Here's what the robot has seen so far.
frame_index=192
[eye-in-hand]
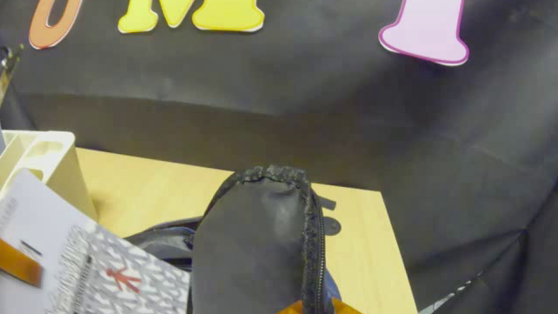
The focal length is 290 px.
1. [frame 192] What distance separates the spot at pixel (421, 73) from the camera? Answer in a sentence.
Looking through the camera, the spot at pixel (421, 73) is about 46.0 centimeters away.
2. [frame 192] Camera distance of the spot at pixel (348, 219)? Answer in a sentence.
The distance between the lens and the spot at pixel (348, 219) is 55.9 centimeters.
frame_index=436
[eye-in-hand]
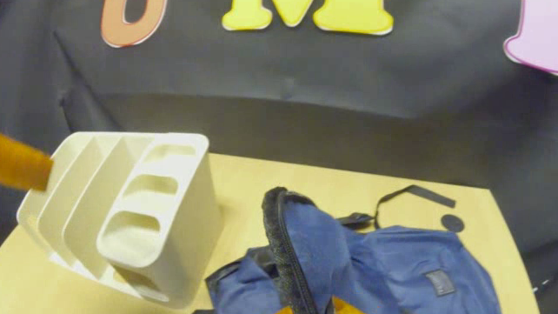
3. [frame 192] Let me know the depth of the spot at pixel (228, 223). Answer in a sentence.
The camera is separated from the spot at pixel (228, 223) by 16.6 centimeters.
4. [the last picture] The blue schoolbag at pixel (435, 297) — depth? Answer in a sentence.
The camera is separated from the blue schoolbag at pixel (435, 297) by 28.2 centimeters.
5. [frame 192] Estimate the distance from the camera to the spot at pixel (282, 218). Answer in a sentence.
In camera coordinates, the spot at pixel (282, 218) has a depth of 15.7 centimeters.
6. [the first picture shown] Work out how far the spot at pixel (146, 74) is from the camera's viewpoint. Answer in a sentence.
Looking through the camera, the spot at pixel (146, 74) is about 57.5 centimeters away.
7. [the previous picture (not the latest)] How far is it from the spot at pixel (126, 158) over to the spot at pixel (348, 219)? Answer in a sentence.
As the crow flies, the spot at pixel (126, 158) to the spot at pixel (348, 219) is 59.8 centimeters.
